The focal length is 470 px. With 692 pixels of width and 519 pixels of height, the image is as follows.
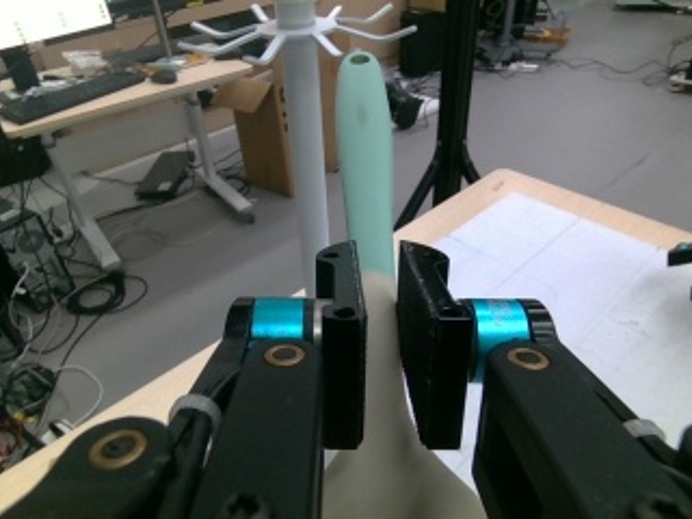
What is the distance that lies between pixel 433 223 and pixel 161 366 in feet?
3.295

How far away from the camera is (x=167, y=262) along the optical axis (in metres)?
1.819

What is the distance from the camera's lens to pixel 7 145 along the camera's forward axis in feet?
7.640

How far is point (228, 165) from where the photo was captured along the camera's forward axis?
7.992ft

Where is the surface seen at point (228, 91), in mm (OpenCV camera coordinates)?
(-473, -671, 1864)

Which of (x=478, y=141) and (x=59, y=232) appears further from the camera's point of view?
(x=478, y=141)

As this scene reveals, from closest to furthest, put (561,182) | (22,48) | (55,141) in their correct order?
(22,48)
(55,141)
(561,182)

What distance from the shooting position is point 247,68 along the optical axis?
162.3 cm

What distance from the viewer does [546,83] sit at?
9.941ft

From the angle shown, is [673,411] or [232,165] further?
[232,165]

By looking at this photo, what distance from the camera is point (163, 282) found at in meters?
1.728

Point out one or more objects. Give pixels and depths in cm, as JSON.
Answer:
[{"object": "mint-green handle", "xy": [368, 163], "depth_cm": 11.8}]

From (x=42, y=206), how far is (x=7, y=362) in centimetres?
104.2

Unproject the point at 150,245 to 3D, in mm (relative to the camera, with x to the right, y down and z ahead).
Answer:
(-808, -58, 1912)

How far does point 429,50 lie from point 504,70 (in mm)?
566

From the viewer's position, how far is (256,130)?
1.962 m

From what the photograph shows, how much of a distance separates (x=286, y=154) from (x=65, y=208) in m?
1.084

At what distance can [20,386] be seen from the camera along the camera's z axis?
134.2 centimetres
